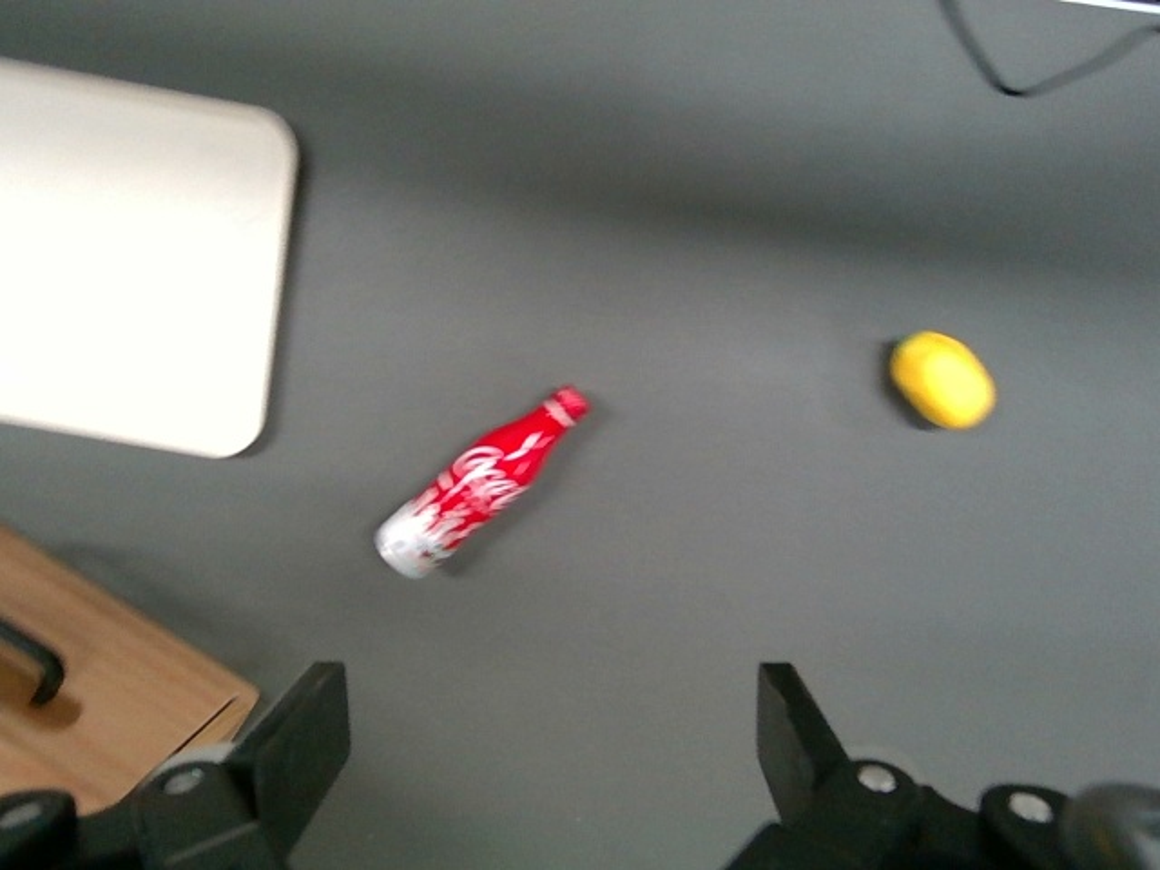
How wide must the gripper open to fit around the red cola bottle? Report lengths in inches.
Answer:
2.1 inches
Please report the distance between the lens and the cream tray. Report lengths in inches.
Answer:
21.5 inches, roughly.
Give the true size of the red cola bottle along its longest axis. Report lengths in inches.
Answer:
Looks like 7.7 inches.
how far away is the red cola bottle from the camera in this shot
Report lengths in inches.
Answer:
I'd estimate 20.7 inches.
what is distance of the cabinet to the camera
Report lengths in inches.
Answer:
About 20.0 inches from the camera.
